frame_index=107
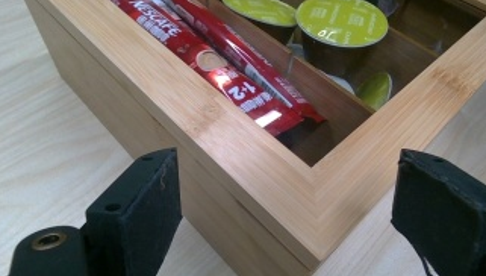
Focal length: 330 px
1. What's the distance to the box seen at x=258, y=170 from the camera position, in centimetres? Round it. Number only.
11
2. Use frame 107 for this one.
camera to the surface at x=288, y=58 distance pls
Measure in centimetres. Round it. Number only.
18
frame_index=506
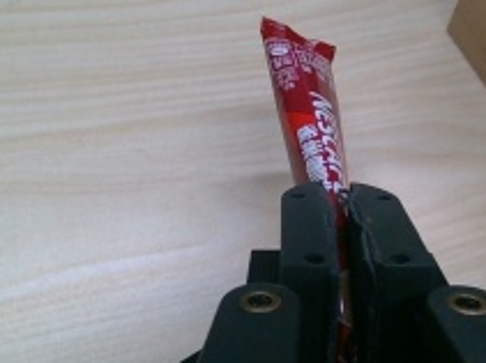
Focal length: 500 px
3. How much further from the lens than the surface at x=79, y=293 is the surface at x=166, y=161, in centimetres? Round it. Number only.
3
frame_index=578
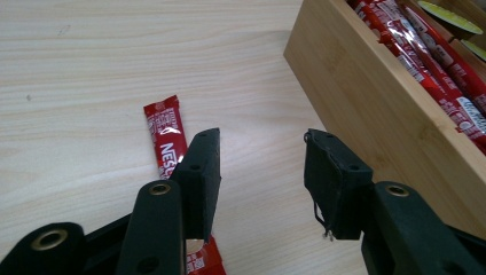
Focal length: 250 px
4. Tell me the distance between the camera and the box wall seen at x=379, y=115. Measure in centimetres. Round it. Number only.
16
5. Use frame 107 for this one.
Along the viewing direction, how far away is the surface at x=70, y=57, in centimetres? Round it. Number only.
20
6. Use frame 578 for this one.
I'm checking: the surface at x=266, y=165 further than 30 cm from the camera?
nope
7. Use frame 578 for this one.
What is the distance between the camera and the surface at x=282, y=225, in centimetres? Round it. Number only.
16
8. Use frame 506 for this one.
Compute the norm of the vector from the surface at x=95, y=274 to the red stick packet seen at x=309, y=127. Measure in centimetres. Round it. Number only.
8
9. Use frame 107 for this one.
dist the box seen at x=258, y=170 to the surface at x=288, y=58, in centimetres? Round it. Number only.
8
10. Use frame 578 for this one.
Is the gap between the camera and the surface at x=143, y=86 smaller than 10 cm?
nope
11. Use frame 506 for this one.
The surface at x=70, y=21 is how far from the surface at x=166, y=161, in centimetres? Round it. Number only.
10
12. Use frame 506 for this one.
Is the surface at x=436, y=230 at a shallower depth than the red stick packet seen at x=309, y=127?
nope
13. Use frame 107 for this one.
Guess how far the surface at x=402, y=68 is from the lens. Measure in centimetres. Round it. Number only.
20
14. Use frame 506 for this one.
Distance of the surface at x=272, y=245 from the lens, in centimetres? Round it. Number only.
17
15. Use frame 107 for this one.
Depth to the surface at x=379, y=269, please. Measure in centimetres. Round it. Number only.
18
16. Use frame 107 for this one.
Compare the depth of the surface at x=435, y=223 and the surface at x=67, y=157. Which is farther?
surface at x=67, y=157
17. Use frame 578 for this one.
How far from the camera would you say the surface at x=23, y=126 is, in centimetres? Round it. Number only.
17
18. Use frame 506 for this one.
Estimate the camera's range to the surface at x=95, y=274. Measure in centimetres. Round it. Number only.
16
